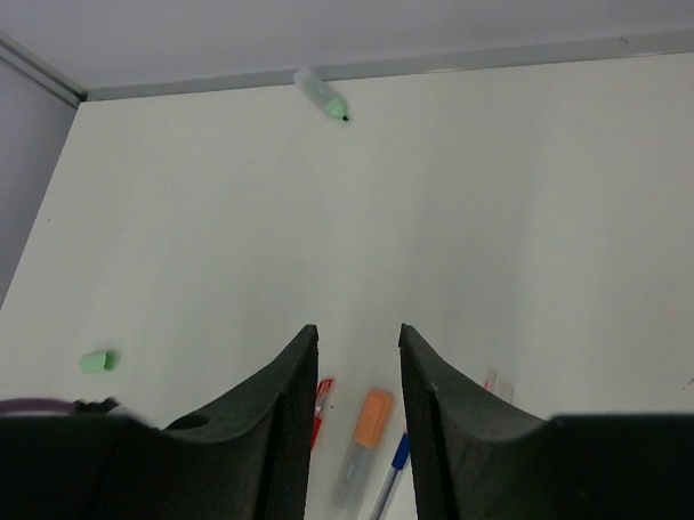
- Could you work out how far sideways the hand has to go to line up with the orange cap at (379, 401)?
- Right 1.6 centimetres.
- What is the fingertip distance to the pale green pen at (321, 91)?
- 42.9 centimetres.
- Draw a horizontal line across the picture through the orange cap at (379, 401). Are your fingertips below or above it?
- Above.
